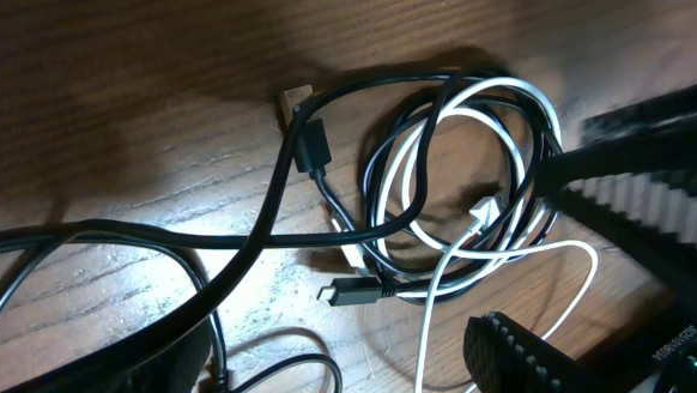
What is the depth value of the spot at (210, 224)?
About 13.9 cm.
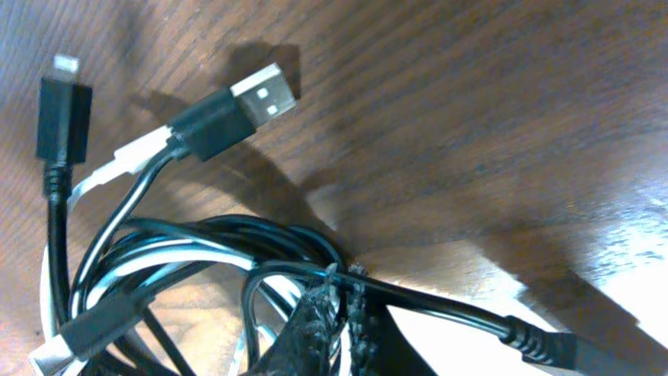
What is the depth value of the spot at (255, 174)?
About 10.9 cm.
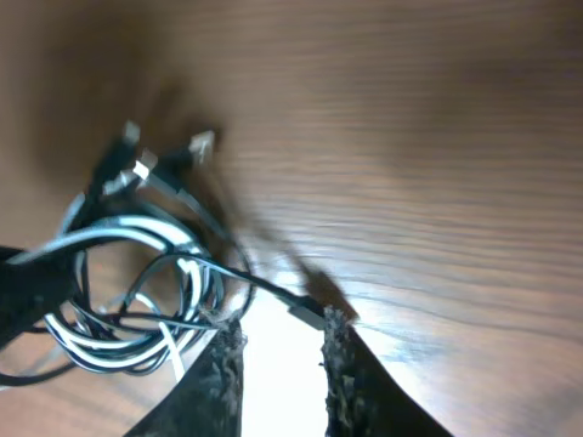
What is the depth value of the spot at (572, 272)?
About 18.0 cm.
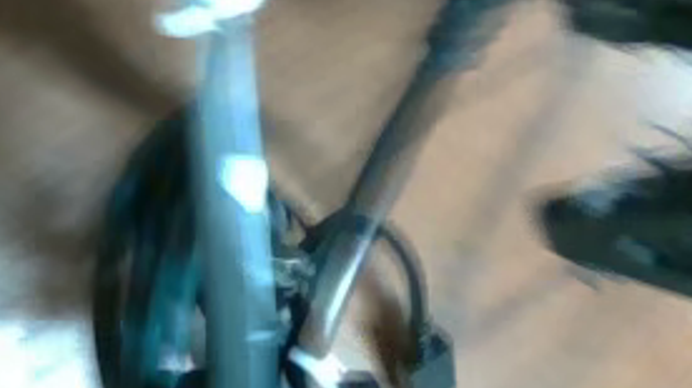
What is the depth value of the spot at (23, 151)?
About 16.8 cm.
